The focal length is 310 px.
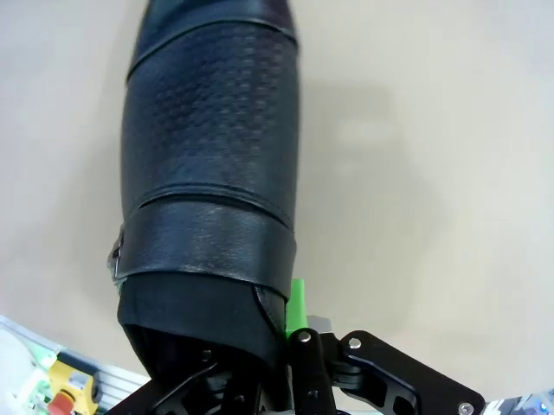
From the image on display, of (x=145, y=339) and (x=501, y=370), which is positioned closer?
(x=145, y=339)

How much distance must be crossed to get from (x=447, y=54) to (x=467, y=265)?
0.460ft

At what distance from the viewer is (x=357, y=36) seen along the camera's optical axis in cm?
14.9

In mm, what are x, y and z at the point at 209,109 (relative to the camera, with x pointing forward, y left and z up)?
(105, 25, 36)

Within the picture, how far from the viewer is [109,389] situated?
413 millimetres

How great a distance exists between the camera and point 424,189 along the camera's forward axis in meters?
0.174

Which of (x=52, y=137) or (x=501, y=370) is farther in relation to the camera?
(x=501, y=370)

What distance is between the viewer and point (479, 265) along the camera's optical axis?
19.1 cm

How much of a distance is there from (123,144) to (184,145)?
37 mm

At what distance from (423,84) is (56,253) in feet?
0.867

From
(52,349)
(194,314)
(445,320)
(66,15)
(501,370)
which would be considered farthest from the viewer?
(52,349)

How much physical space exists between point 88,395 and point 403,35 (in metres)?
0.567

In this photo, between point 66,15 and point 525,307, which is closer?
point 66,15

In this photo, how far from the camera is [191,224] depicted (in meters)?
0.096

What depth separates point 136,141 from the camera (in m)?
0.113

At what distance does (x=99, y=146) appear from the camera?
0.164 metres

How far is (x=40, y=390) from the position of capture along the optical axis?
35.9cm

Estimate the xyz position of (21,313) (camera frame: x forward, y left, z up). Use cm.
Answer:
(20.3, 23.1, -9.1)

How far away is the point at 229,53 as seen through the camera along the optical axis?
0.107 m

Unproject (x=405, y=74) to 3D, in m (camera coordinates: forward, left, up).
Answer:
(0.155, -0.071, 0.077)

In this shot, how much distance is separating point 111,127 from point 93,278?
0.346 feet

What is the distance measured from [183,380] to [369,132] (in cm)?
14.8

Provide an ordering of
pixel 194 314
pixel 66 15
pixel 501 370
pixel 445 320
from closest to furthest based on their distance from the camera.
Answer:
pixel 194 314
pixel 66 15
pixel 445 320
pixel 501 370
